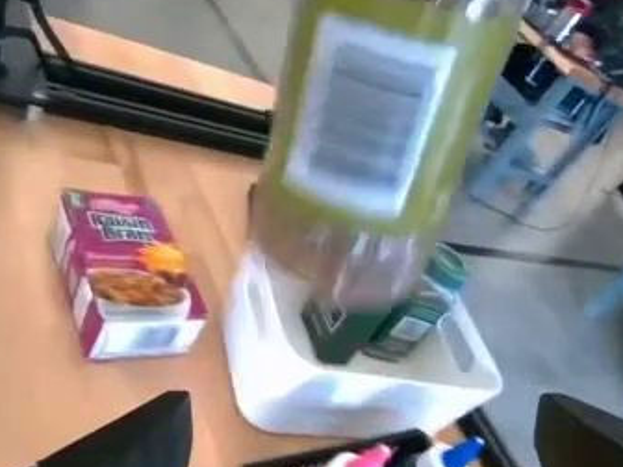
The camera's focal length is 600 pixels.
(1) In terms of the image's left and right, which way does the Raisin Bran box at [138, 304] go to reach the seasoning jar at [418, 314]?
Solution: right
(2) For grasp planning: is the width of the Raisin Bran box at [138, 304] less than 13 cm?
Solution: yes
